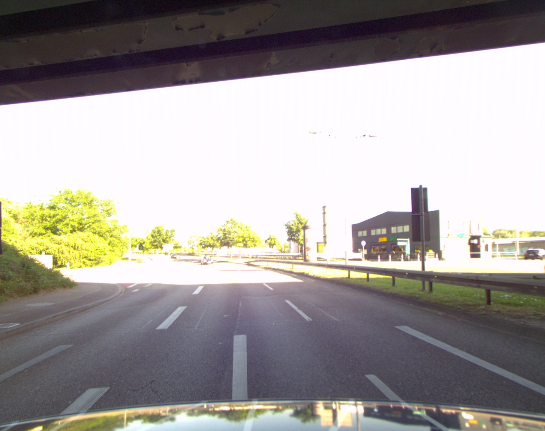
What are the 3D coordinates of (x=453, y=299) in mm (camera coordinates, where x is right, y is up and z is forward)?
(5272, -2494, 8443)

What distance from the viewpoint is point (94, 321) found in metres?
7.60

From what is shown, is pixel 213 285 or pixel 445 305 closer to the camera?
pixel 445 305

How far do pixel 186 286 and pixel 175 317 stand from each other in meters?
8.64

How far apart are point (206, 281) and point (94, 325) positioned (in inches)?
463

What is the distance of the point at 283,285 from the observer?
14691 mm

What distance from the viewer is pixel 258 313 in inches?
308

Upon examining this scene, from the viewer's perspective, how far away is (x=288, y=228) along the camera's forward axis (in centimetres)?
5693

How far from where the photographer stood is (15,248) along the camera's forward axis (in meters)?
14.2

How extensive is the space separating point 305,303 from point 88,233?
48.2m

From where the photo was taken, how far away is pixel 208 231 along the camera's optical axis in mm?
73865

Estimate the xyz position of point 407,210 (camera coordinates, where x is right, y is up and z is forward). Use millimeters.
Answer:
(21454, 474, 47751)

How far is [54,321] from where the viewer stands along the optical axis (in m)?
7.09

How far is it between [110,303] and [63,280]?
5677 millimetres

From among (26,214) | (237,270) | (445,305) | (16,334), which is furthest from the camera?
(26,214)

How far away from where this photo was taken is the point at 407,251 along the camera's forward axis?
42999mm

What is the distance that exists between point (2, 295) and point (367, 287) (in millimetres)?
13321

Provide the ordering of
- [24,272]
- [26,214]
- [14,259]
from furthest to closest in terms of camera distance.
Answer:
[26,214] → [14,259] → [24,272]

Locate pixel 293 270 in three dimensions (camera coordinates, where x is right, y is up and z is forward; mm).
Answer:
(1734, -4738, 24356)

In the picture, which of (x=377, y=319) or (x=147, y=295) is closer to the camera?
(x=377, y=319)

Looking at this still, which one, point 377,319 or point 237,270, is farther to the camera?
point 237,270

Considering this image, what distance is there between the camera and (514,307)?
7.05 metres

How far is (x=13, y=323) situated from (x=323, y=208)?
2137 cm
